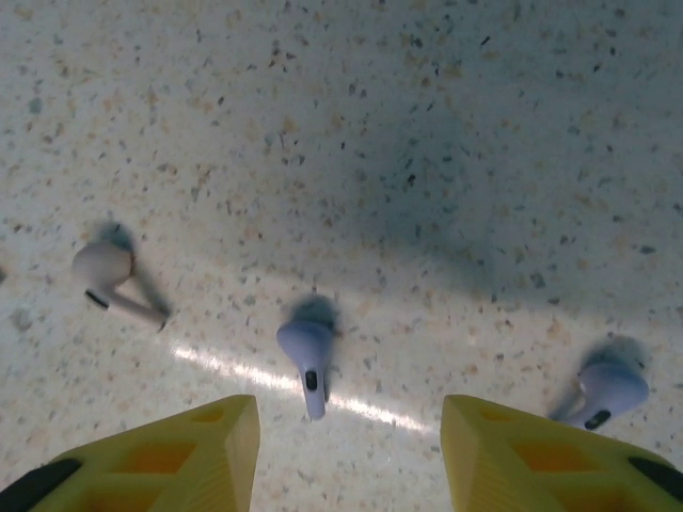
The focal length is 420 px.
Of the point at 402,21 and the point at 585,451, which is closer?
the point at 585,451

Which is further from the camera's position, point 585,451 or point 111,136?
point 111,136

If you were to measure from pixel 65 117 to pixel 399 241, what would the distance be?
10.5 cm

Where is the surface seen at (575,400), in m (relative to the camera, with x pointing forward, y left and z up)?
(0.122, -0.068, -0.041)

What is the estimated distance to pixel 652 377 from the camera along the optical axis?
0.117 metres

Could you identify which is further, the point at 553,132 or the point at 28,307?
the point at 28,307

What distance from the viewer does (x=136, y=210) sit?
0.415 feet

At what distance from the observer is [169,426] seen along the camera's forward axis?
0.074m

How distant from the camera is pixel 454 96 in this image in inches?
4.21

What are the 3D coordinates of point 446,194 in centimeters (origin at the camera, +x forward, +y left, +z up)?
(11.3, -2.8, 1.8)

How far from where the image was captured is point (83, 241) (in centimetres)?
13.2

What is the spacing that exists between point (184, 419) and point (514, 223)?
93mm

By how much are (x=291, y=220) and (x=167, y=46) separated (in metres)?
0.058

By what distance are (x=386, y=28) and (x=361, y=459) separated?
5.05 inches

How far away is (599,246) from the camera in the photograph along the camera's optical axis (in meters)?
0.111

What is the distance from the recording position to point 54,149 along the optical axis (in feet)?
0.411

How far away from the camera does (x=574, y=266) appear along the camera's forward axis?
0.370 ft
